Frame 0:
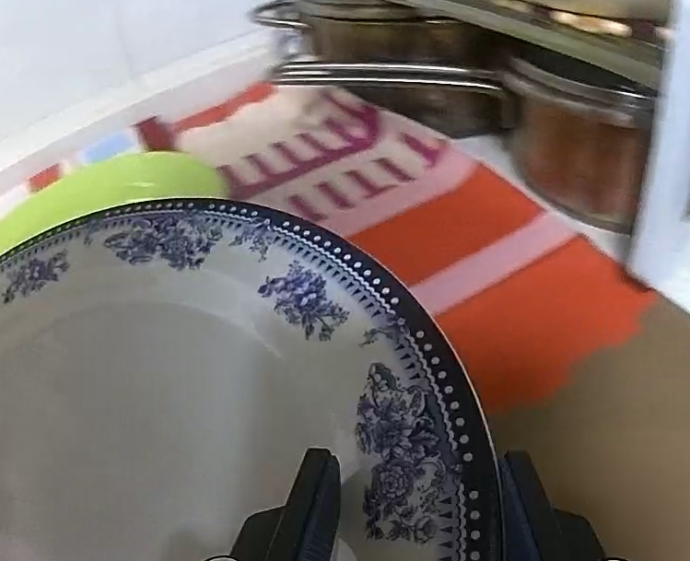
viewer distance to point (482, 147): 359 mm.
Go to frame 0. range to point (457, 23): 312 mm.
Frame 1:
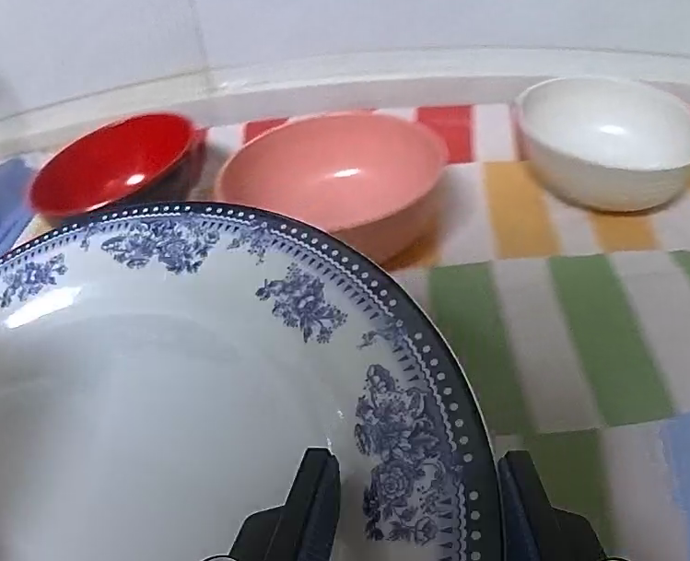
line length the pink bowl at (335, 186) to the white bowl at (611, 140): 182 mm.
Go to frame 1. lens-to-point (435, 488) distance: 101 mm.
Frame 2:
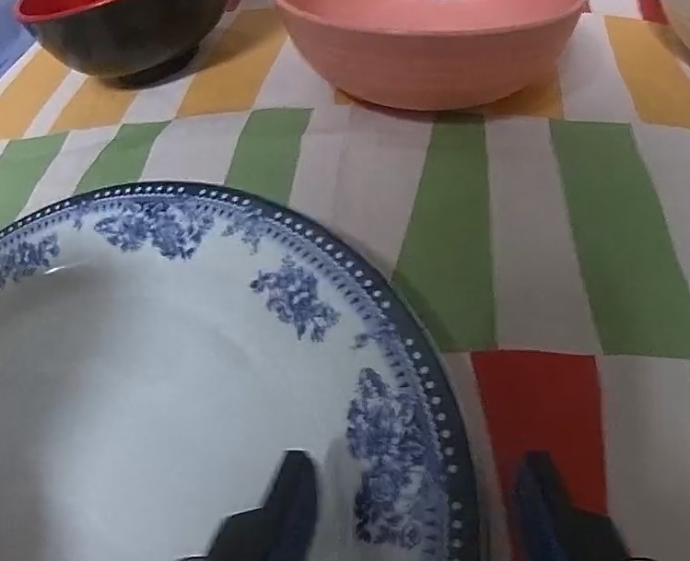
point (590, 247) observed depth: 159 mm.
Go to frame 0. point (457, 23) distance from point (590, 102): 114 mm.
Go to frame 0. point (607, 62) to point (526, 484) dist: 176 mm.
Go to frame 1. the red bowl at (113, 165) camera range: 353 mm.
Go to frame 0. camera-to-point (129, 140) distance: 407 mm.
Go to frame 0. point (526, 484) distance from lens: 92 mm.
